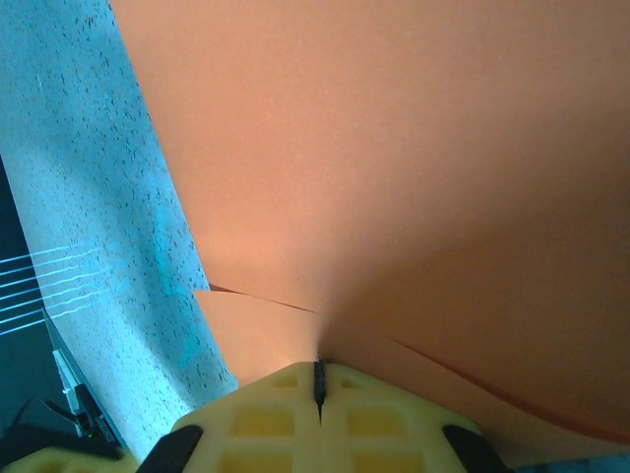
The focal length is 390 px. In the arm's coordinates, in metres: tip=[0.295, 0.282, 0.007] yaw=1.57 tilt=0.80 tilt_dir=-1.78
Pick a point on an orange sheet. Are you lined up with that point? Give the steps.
Orange sheet: at (404, 171)
Going straight down, the gripper lands at: (324, 381)
Offset right in the picture ≈ 0.021 m
Offset up in the picture ≈ 0.052 m
Picture right, in the arm's axes = (cos(yaw), sin(yaw)) = (cos(1.57), sin(1.57)) = (0.001, 1.000)
Picture up, in the arm's axes = (-sin(yaw), cos(yaw)) = (-1.000, 0.001)
Move = offset right × picture right + offset up × picture up = 0.021 × (0.001, 1.000) + 0.052 × (-1.000, 0.001) = (-0.052, 0.021) m
New position = tip + move = (0.295, 0.282) + (-0.052, 0.021) = (0.243, 0.303) m
Distance to move = √((-0.052)² + 0.021²) = 0.056 m
Lined up (within 0.02 m)? 0.056 ≥ 0.02, so no
